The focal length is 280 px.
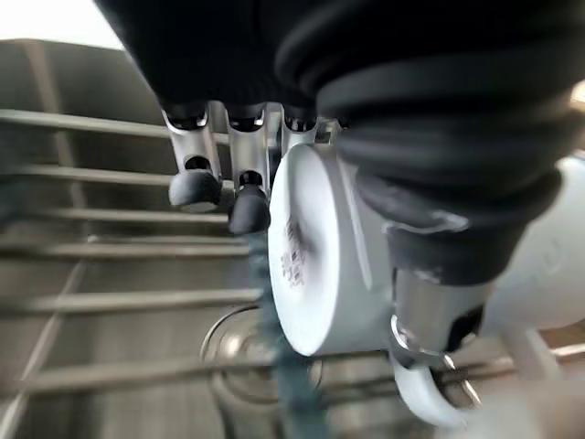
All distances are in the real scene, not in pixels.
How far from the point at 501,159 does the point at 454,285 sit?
3.0 centimetres

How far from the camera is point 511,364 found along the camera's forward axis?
0.108 m

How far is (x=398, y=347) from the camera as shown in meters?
0.090

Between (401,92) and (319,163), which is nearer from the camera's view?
(401,92)

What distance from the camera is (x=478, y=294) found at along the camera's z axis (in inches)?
2.67

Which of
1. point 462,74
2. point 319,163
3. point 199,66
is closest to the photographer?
point 462,74

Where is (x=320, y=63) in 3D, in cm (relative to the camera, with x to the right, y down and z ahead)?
(0.4, -3.4, 5.6)

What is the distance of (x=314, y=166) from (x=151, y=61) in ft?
0.173

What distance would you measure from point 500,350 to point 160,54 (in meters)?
0.144

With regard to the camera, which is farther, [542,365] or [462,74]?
[542,365]

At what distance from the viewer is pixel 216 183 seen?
0.120 m

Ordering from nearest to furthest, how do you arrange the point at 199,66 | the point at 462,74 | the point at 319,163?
the point at 462,74 < the point at 199,66 < the point at 319,163

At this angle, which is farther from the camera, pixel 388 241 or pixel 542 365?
pixel 542 365

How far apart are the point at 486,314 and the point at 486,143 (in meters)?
0.070

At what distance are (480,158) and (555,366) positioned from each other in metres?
0.105

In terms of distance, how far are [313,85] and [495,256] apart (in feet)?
0.175

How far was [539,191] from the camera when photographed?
5.4cm

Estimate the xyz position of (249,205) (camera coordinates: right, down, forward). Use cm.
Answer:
(-2.0, -1.3, 11.7)

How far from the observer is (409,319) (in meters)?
0.080

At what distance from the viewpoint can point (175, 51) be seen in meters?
0.064

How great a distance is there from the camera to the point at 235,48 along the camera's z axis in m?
0.062

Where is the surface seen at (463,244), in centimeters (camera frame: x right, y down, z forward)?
(3.4, 0.2, 5.8)

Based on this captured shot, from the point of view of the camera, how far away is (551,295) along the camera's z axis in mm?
99
